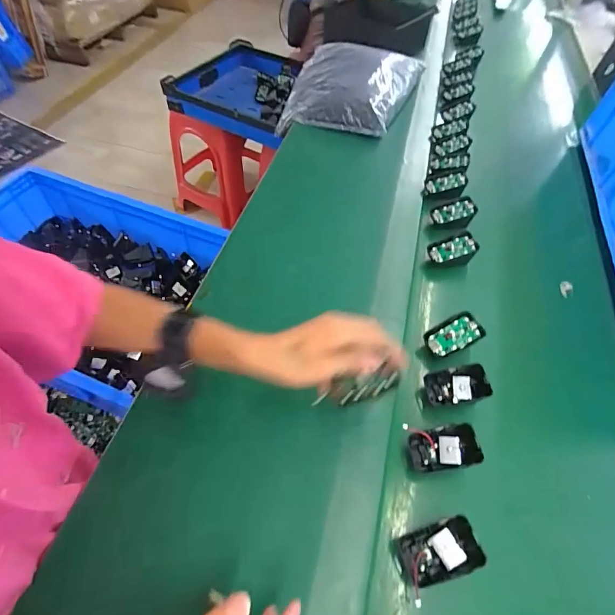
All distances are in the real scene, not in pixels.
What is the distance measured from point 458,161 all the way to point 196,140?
160.3 cm

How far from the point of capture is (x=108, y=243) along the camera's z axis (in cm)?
85.1

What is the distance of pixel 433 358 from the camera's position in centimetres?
50.0

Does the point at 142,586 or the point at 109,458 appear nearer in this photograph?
the point at 142,586

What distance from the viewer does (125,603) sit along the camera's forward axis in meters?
0.324

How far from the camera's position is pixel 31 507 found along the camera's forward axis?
0.289 m

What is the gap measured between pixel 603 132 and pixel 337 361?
774mm

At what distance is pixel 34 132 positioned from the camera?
81.79 inches

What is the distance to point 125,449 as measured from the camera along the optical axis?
0.392m

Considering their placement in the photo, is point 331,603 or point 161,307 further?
point 161,307

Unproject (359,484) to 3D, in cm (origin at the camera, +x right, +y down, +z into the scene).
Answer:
(5.6, 19.1, 38.9)

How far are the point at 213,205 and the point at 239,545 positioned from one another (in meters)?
1.419

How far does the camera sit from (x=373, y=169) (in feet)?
2.602

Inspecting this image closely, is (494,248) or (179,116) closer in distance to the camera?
(494,248)

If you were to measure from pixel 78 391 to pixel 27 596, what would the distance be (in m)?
0.380

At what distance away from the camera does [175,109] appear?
1309 millimetres

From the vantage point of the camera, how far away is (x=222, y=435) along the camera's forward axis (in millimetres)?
415

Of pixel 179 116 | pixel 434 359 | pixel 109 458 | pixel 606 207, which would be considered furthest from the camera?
pixel 179 116

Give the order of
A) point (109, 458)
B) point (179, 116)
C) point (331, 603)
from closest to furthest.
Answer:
point (331, 603) → point (109, 458) → point (179, 116)

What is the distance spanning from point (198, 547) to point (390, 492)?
0.206 metres

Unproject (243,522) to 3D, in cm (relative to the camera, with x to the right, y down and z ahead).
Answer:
(-6.8, 22.8, 37.9)

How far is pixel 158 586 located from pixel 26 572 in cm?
11.4

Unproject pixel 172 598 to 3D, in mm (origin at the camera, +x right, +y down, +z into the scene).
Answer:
(-126, 273, 332)
